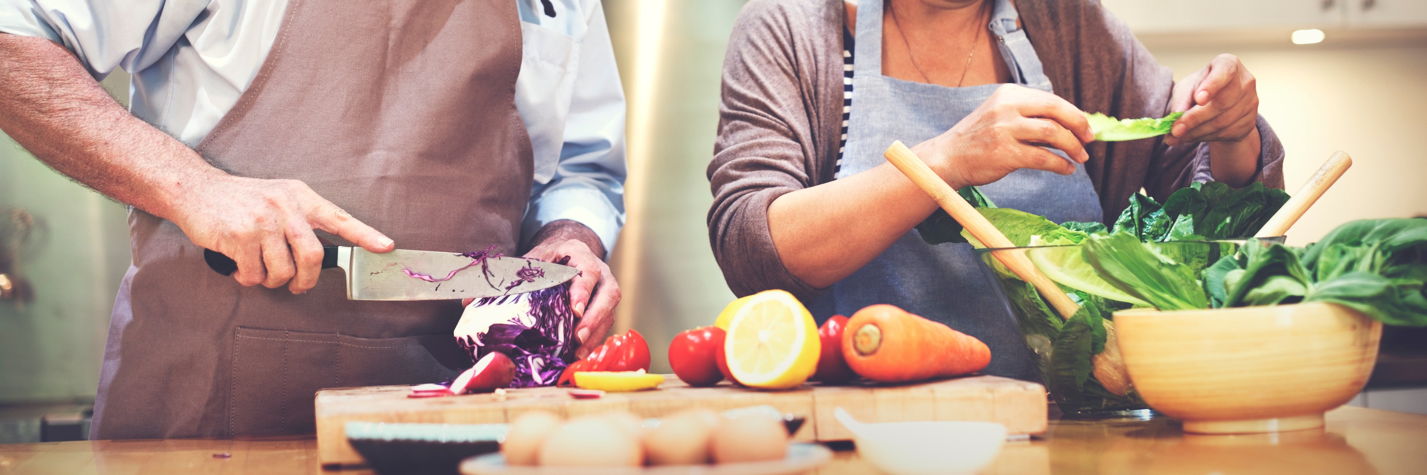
Hey, how wide's the orange carrot @ (908, 347)? (Unit: m) -> 0.055 metres
width check, the chef's knife @ (428, 274) vs 0.03 metres: is it wider -> yes
How far does the wooden salad bowl @ (1249, 363) extend at its longest? (Unit: m) -> 0.181 metres
what depth is the orange carrot @ (908, 347) at
(Unit: m) -> 0.811 metres
how long is the chef's knife @ (428, 274) actually, not in the image
(Unit: m) -> 0.375 metres
